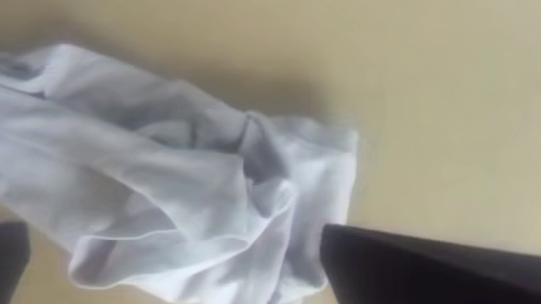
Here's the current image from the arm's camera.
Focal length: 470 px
At what distance from the camera does pixel [482, 188] appear?

33.9 centimeters

Check whether the distance from the camera to the t-shirt at pixel [68, 145] exceeds 76 centimeters.

no

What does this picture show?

A crumpled pale cloth lies on a plain yellowish-tan surface, with dark gripper fingers at the lower edges of the view.

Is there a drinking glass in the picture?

No, there isn't one.

Compute the depth of pixel [418, 51] in camera coordinates.

38.4 centimeters

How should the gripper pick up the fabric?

Pinch a raised fold gently

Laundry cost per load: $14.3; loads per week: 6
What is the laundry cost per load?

$14.3

